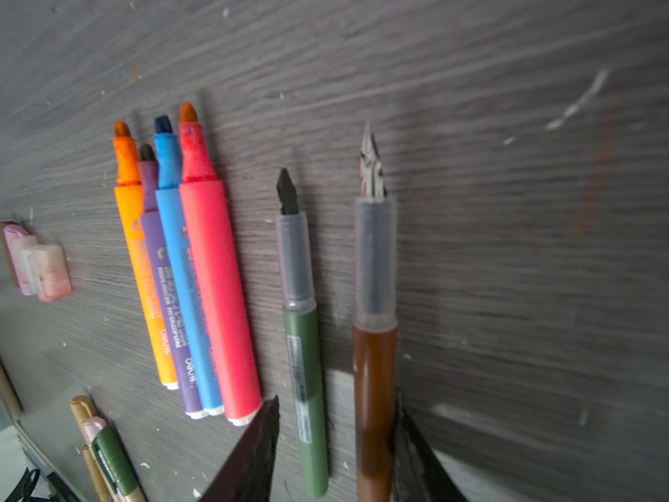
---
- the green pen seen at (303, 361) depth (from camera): 9.8 cm
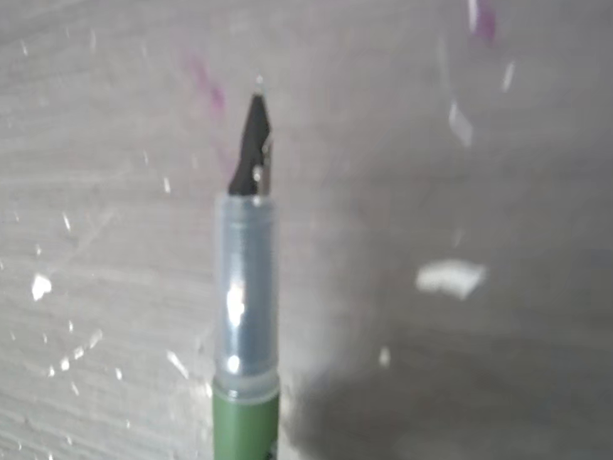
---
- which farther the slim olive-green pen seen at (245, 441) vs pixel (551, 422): pixel (551, 422)
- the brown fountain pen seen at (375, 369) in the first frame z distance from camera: 7.8 cm
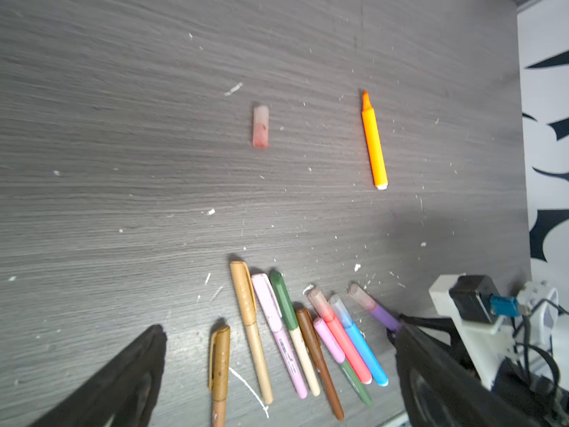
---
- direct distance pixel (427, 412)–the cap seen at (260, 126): 22.0 cm
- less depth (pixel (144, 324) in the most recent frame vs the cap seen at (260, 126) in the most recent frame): pixel (144, 324) in the most recent frame
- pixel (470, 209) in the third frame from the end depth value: 7.0 cm
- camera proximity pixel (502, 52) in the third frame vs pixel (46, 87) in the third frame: pixel (46, 87) in the third frame
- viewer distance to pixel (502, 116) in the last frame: 50.7 cm
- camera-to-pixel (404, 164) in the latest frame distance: 35.6 cm
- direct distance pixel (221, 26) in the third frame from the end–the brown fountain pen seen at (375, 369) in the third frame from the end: 11.3 cm
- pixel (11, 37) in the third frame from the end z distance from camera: 16.9 cm
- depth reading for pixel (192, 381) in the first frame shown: 13.4 cm
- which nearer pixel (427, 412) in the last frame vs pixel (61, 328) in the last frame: pixel (427, 412) in the last frame
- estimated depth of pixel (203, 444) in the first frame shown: 17.1 cm
